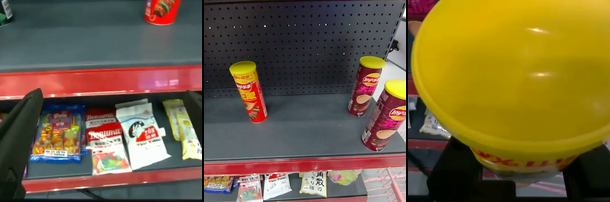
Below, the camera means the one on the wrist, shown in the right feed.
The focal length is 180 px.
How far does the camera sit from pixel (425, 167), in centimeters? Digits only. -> 102.7
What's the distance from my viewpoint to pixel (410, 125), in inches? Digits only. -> 27.9
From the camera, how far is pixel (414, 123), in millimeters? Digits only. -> 714
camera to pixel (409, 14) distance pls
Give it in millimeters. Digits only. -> 211
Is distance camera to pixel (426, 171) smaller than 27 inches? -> no
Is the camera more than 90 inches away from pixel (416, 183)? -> no
